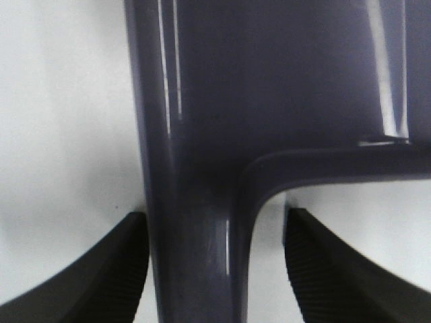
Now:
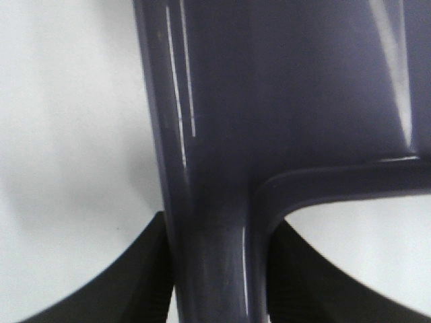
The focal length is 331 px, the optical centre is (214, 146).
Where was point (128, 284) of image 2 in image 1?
on the gripper
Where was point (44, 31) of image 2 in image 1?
out of view
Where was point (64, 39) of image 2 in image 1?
out of view
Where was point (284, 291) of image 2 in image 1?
on the gripper
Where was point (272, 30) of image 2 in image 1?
out of view
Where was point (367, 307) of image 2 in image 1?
on the gripper
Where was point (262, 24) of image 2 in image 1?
out of view
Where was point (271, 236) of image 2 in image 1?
on the gripper
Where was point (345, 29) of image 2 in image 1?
out of view
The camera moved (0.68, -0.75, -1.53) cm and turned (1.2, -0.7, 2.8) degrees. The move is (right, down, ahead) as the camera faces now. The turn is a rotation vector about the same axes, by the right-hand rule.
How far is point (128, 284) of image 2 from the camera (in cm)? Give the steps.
Match in image 1: it moves with the camera, so can't triangulate
Depth: about 7.4 cm
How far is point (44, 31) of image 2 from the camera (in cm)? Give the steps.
Match in image 1: out of view, so can't triangulate
Depth: about 12.5 cm
